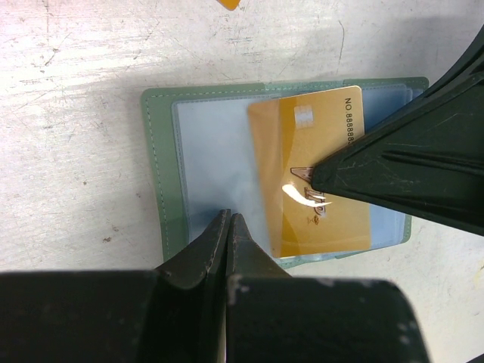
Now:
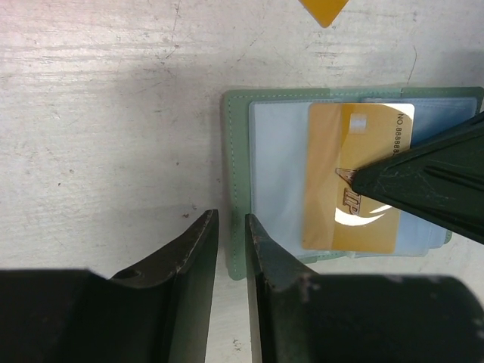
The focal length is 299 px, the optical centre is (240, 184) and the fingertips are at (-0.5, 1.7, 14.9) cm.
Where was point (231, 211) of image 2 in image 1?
[160, 226]
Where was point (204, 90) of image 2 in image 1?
[100, 97]
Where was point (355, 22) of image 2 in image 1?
[265, 0]
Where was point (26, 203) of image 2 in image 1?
out of view
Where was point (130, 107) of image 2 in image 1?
[12, 126]
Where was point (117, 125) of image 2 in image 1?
[1, 149]
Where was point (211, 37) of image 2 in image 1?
[96, 35]
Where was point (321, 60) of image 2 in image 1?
[234, 47]
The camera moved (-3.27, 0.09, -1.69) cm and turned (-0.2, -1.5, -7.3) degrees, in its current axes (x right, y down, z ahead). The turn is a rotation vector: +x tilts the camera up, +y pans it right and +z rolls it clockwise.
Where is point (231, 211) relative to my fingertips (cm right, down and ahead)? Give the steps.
Same point in image 1: (160, 226)
Lens distortion: small
With the camera's turn undone = (160, 226) rotated by (0.2, 1.5, 7.3) degrees = (164, 215)
Parallax in x = 164 - 231 = -67 px
Pixels from centre = 164 - 240 = -76 px
Depth = (focal length * move right - pixels from centre * move ahead) / parallax = (299 * (-3.27) - (-76) * (-1.69)) / (-67) = (-977.73 - 128.44) / (-67) = -1106.17 / (-67) = 16.5 cm
Right of the camera = (x - centre x) * depth / focal length = (231 - 240) * 16.5 / 299 = -0.5 cm
Down from the camera = (y - centre y) * depth / focal length = (211 - 184) * 16.5 / 299 = 1.5 cm
Offset = (right, down, depth) - fingertips = (-0.5, 1.5, 16.5) - (-0.5, 1.7, 14.9) = (0.0, -0.2, 1.6) cm
Would closing now pinch that exact spot? maybe
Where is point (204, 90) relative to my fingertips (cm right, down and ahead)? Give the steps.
Same point in image 1: (100, 97)
Lens distortion: small
With the camera's turn undone = (100, 97) rotated by (0.2, 1.5, 7.3) degrees = (121, 80)
Parallax in x = 121 - 204 = -83 px
Pixels from centre = 121 - 240 = -119 px
Depth = (focal length * move right - pixels from centre * move ahead) / parallax = (299 * (-3.27) - (-119) * (-1.69)) / (-83) = (-977.73 - 201.11) / (-83) = -1178.84 / (-83) = 14.2 cm
Right of the camera = (x - centre x) * depth / focal length = (204 - 240) * 14.2 / 299 = -1.7 cm
Down from the camera = (y - centre y) * depth / focal length = (90 - 184) * 14.2 / 299 = -4.5 cm
Offset = (right, down, depth) - fingertips = (-1.7, -4.5, 14.2) - (-0.5, 1.7, 14.9) = (-1.2, -6.2, -0.7) cm
Would closing now pinch that exact spot? no
